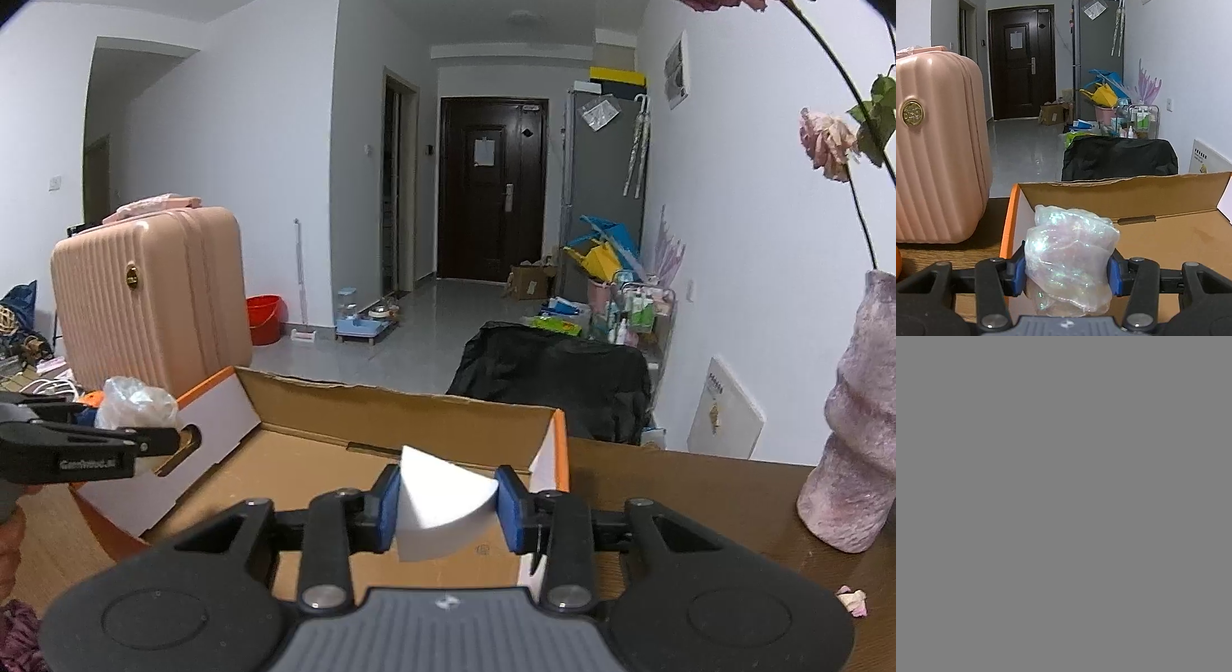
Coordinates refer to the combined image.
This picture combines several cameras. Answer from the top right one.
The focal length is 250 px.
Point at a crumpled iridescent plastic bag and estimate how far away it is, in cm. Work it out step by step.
Pixel: (1069, 258)
Opposite edges: (1025, 257), (1106, 267)
Apparent span = √((1106 - 1025)² + (267 - 257)²) = 82 px
Actual span ≈ 4.0 cm
Depth = focal length · actual span / apparent span = 250 · 4.0 / 82 = 12.2 cm
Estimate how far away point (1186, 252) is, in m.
0.280
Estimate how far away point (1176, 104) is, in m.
1.466
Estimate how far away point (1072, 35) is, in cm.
244.9
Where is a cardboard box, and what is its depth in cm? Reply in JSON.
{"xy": [1186, 241], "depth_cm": 29.8}
